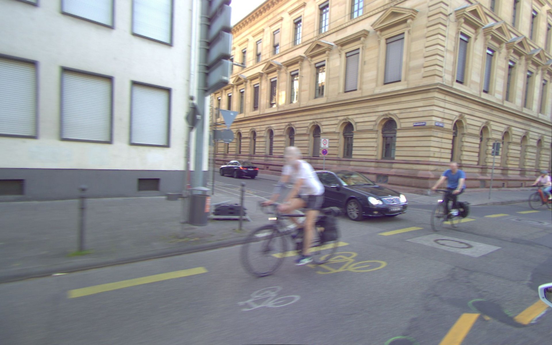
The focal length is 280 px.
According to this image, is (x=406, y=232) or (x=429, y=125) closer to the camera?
(x=406, y=232)

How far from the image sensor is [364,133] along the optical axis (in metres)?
18.9

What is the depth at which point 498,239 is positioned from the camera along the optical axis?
6316 mm

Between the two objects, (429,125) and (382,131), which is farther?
(382,131)

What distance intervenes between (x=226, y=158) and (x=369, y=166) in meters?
20.9

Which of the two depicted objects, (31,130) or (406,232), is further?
(31,130)

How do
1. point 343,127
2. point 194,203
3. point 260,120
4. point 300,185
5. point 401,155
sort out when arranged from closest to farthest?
point 300,185 < point 194,203 < point 401,155 < point 343,127 < point 260,120

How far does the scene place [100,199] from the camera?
8.94 metres

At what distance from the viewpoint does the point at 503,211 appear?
34.9 feet

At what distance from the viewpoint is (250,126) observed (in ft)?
101

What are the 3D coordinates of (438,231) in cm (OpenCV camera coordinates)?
(389, 133, 685)

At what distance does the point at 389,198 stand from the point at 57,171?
31.9ft

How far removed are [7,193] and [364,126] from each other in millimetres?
17620

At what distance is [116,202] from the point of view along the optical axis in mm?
8696

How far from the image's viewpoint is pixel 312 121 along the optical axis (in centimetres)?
2275

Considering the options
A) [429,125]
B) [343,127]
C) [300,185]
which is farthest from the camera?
[343,127]

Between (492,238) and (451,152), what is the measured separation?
13.3m

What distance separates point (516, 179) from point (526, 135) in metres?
3.82

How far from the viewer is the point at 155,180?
10245 millimetres

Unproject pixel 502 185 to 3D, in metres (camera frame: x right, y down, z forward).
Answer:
(16.65, 0.75, 21.02)

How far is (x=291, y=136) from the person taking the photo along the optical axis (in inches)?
1026

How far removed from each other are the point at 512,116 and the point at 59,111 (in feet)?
90.4

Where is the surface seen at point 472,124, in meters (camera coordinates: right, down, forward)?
(12.48, -3.11, 18.19)
